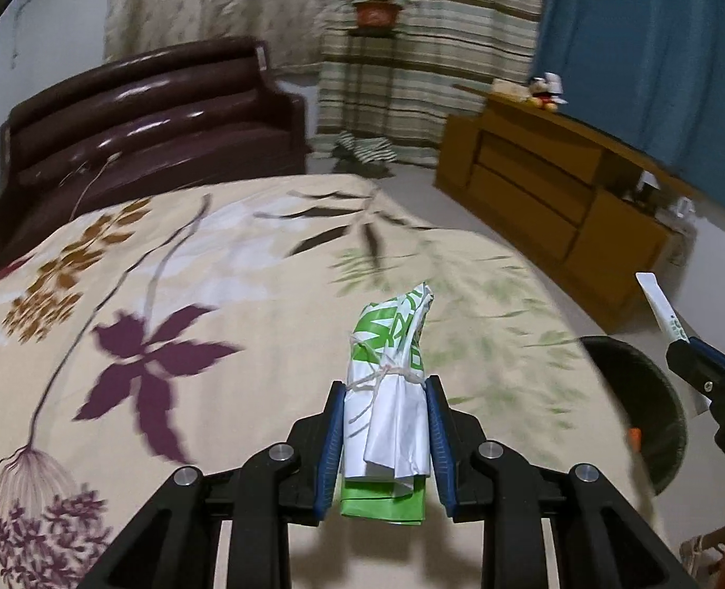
Depth of the surface at <418, 179> from the viewer? (in inches) Answer in JSON. -> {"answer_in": 79.0}
Can you tell how far the surface at <385, 144> is from the camera? (in inches) Answer in JSON. -> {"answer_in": 74.1}
Which is at a greater distance from the camera, the surface at <643, 188> or the surface at <204, 465>? Answer in JSON. -> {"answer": "surface at <643, 188>"}
Depth to the surface at <405, 392>, please. (in inches) Answer in JSON. -> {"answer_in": 4.0}
Which is nearer to the camera, would you say: the surface at <333, 115> or the surface at <465, 385>? Answer in JSON. -> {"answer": "surface at <465, 385>"}
How far does the surface at <418, 179> sit from the surface at <465, 385>? (in inches) Answer in JSON. -> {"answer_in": 79.4}
